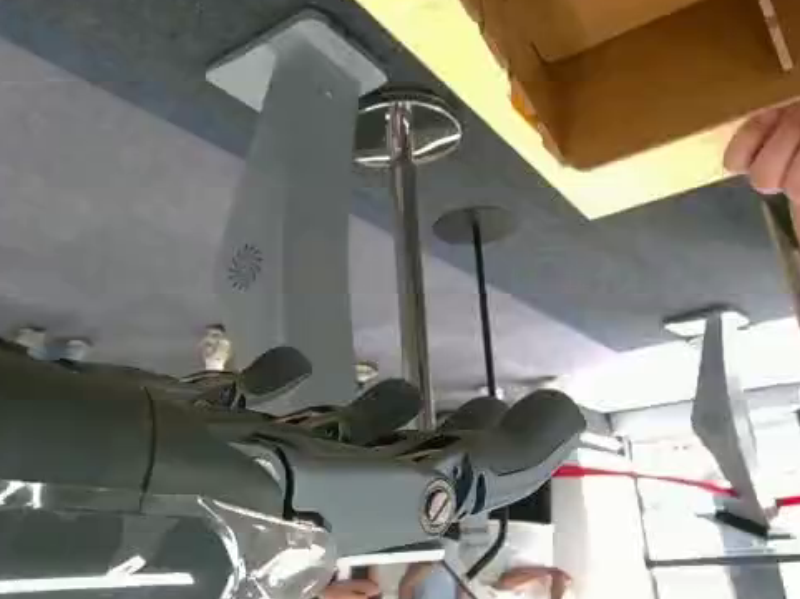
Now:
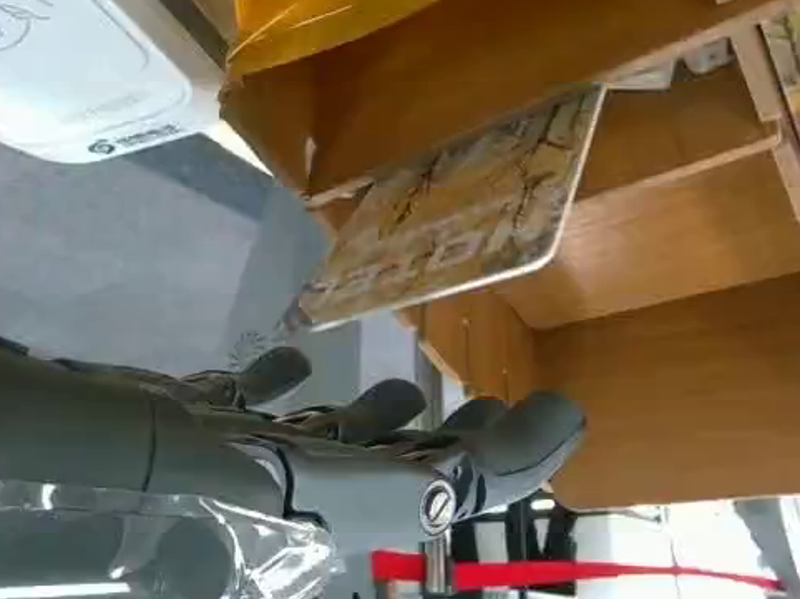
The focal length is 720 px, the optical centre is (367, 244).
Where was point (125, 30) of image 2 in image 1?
out of view
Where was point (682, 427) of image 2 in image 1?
[655, 98]
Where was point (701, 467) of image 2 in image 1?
[668, 119]
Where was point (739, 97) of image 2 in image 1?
out of view
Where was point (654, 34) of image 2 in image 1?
out of view
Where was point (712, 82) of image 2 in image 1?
out of view
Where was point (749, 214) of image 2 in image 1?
out of view
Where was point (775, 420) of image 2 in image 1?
[716, 79]
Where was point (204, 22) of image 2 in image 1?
out of view
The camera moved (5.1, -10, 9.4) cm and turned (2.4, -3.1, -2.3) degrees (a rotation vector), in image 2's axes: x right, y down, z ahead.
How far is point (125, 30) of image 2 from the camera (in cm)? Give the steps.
Same point in image 1: out of view, so can't triangulate
Depth ≈ 19.9 cm
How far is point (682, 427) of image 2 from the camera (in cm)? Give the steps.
Same point in image 1: (655, 98)
Lens distortion: small
With the camera's turn undone = (655, 98) rotated by (-2.4, 3.1, 2.3) degrees = (704, 139)
Disparity in y = 139 − 427 = -288 px
Pixels from centre = 139 − 244 = -105 px
Depth = (focal length × move down − pixels from centre × move ahead) / disparity = (720 × (-10) − (-105) × 9.4) / (-288) = (-7200 − (-987)) / (-288) = -6213 / (-288) = 21.6 cm
